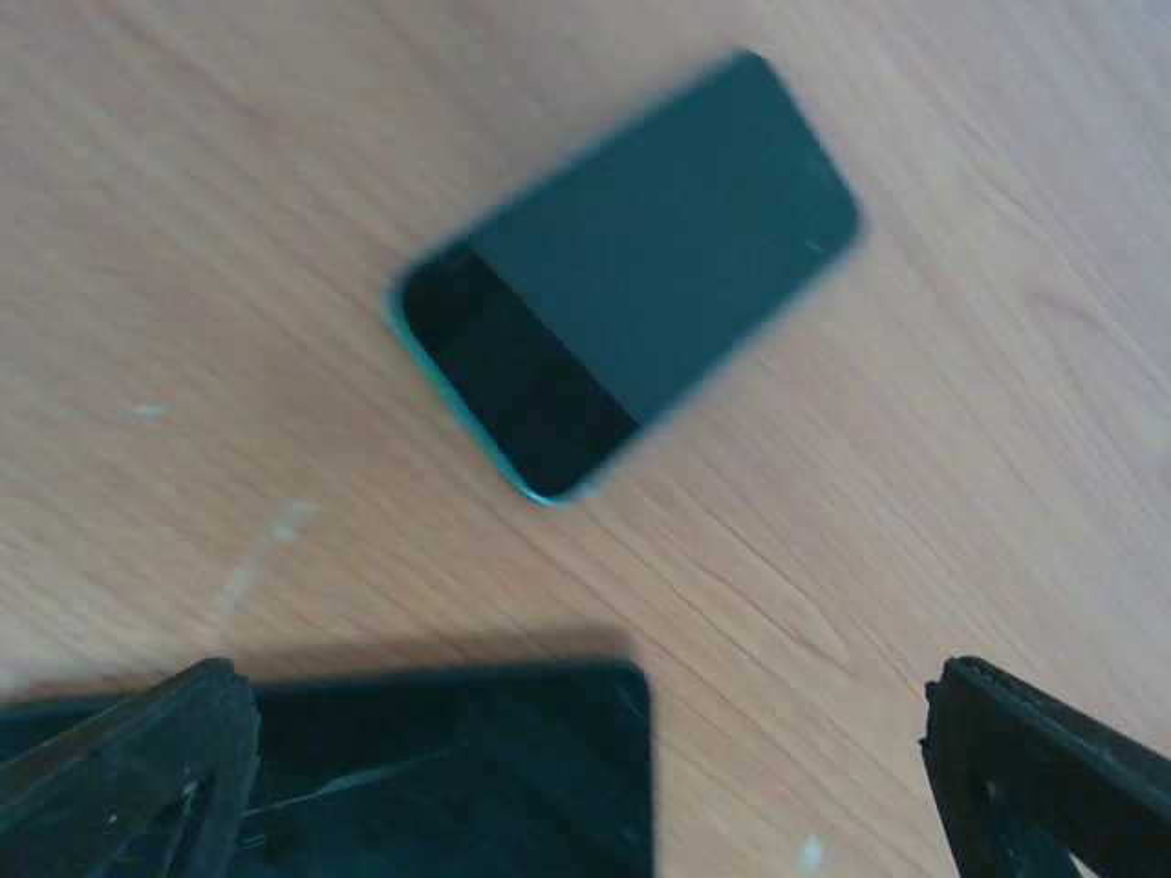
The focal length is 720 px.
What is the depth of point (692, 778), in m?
0.196
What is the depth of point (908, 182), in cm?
25.5
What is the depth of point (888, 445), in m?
0.238
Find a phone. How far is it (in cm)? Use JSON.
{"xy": [562, 321], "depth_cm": 18.6}
